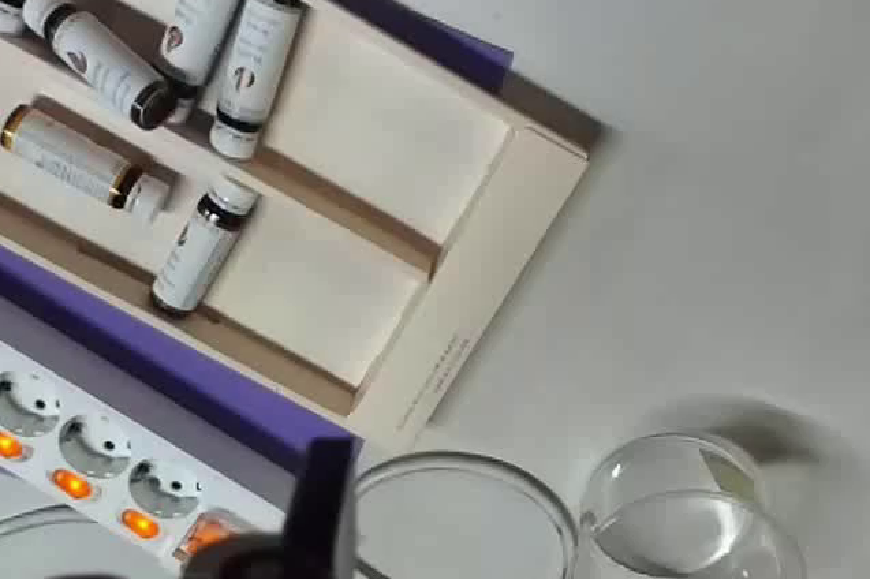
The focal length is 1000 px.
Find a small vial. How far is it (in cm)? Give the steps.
Position in the image: (215, 226)
Opposite edges: (166, 312), (238, 183)
Size in pixels = sqrt((238 - 166)^2 + (312 - 183)^2) = 148 px
Physical size ≈ 7.7 cm
Depth = focal length * physical size / size in pixels = 1000 * 7.7 / 148 = 52.0 cm
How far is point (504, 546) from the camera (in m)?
0.583
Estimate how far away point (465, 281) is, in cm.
49.0
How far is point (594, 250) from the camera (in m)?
0.507
